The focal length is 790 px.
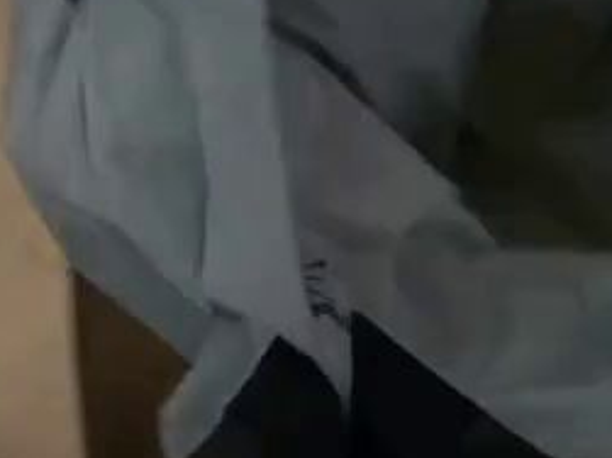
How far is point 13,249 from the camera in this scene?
0.432 meters

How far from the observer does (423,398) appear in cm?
8.0

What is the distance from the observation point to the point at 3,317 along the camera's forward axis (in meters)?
0.424

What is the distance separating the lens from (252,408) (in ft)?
0.253

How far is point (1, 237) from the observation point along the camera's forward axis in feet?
1.426

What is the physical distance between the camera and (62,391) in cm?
41.1

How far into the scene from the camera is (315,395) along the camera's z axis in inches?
3.17
